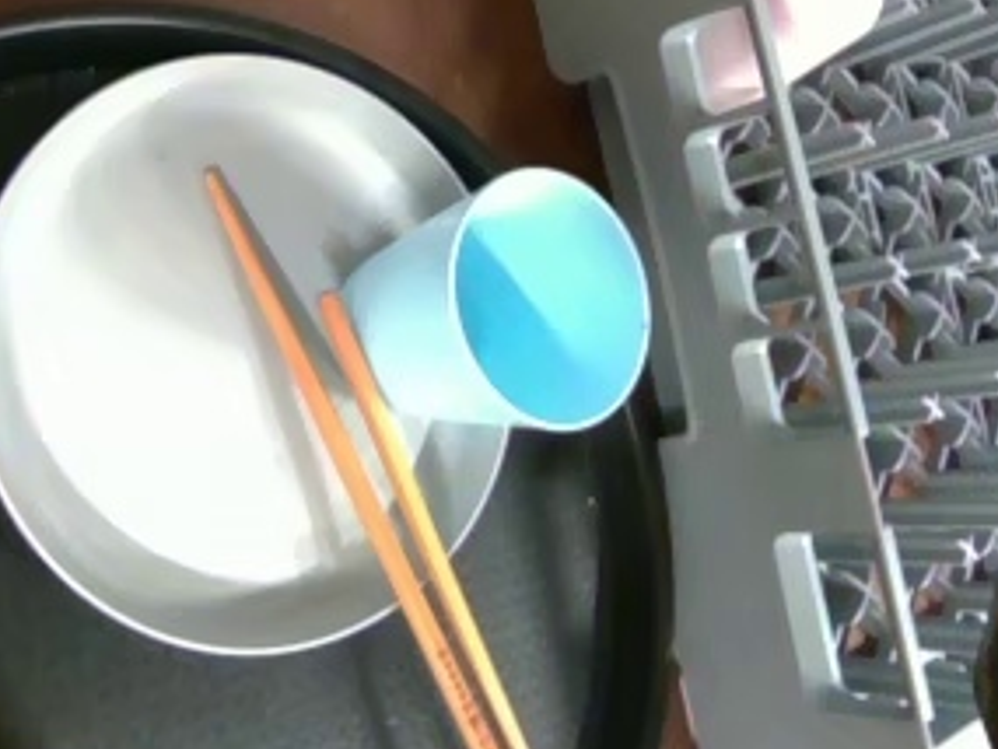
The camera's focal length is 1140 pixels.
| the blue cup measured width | 9.0 centimeters |
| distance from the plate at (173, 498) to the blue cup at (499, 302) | 11.9 centimeters |
